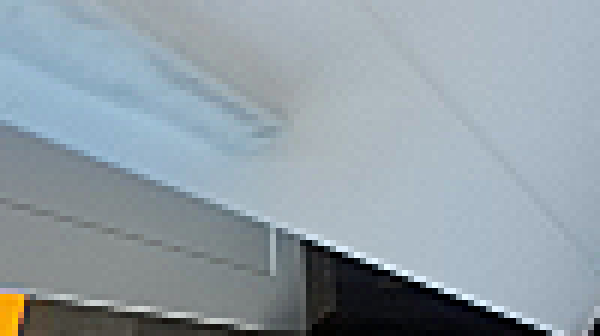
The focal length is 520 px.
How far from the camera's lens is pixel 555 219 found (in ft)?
1.650

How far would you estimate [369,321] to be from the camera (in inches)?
43.75

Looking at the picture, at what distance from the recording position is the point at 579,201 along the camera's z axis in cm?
53.4

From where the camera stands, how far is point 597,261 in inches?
26.68

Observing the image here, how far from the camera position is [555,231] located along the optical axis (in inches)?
20.36

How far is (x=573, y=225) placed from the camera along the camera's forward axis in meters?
0.551

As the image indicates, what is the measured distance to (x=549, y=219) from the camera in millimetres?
489

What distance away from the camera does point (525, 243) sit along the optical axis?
473 millimetres
